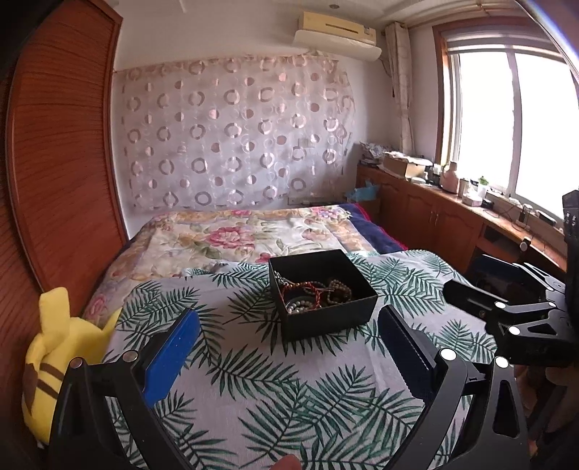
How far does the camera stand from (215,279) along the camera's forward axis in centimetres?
39.4

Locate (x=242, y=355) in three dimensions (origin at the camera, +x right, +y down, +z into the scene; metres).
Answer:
(-0.060, 0.140, 0.258)

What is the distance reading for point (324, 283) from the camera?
38.5 centimetres

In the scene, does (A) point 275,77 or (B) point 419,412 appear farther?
(A) point 275,77

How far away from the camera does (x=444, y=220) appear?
1.242m

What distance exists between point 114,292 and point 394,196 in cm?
198.0

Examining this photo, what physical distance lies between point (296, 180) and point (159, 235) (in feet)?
4.750

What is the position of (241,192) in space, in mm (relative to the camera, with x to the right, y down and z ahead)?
(-463, -517, 2071)

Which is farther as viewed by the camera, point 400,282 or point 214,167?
point 214,167

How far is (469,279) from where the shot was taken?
1.151 meters

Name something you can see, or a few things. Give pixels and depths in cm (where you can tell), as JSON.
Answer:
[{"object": "palm-leaf cloth", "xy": [253, 380], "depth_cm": 22.7}, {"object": "open black box", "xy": [328, 320], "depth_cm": 27.4}, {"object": "yellow plush toy", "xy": [58, 362]}, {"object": "wooden wardrobe", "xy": [62, 152]}, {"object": "floral quilt", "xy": [235, 235], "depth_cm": 118.5}, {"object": "wooden cabinet", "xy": [452, 217], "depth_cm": 116.8}]

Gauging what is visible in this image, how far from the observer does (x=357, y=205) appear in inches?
62.87

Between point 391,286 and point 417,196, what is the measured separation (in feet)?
4.637

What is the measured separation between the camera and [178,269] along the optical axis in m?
0.861

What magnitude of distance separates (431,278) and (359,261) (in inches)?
6.57

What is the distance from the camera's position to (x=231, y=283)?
38.4cm

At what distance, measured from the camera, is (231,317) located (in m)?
0.314

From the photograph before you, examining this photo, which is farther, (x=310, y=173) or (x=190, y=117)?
(x=310, y=173)
